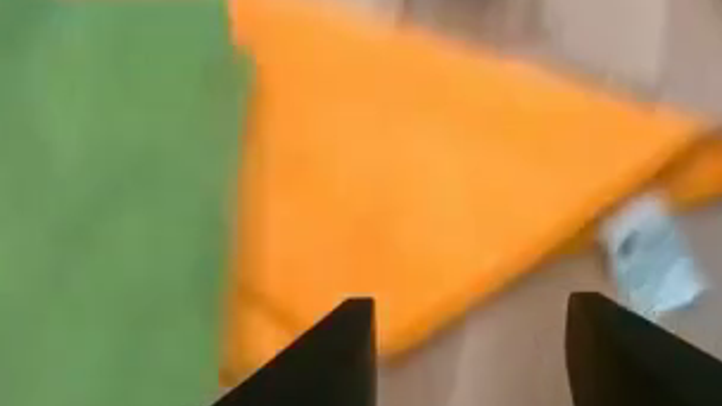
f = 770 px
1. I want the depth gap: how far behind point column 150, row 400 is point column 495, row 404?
Point column 495, row 404 is more remote from the camera than point column 150, row 400 by 1.1 in.
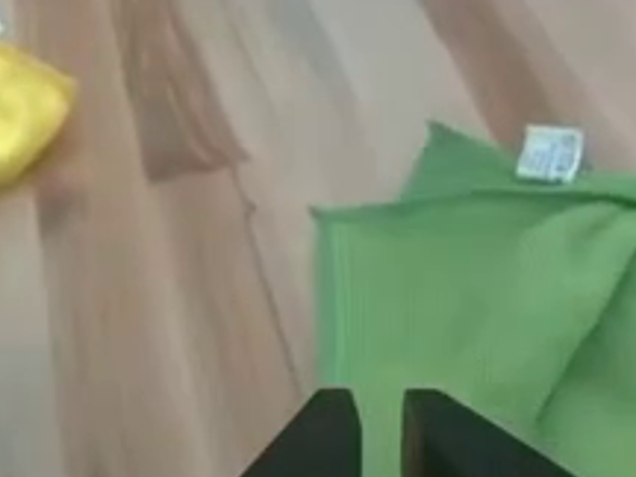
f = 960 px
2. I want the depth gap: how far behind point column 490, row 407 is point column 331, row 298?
Point column 331, row 298 is more remote from the camera than point column 490, row 407 by 1.8 in.
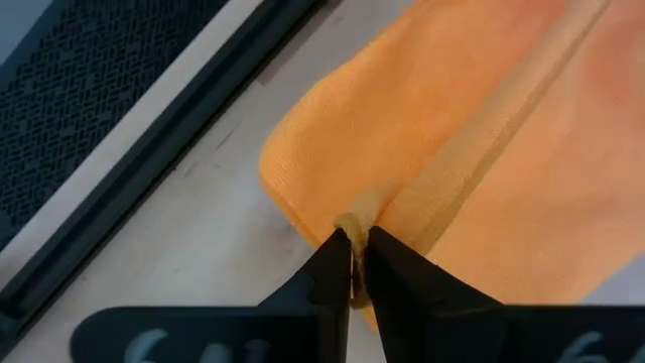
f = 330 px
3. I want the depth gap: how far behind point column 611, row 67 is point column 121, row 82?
Point column 121, row 82 is more remote from the camera than point column 611, row 67 by 11.6 in.
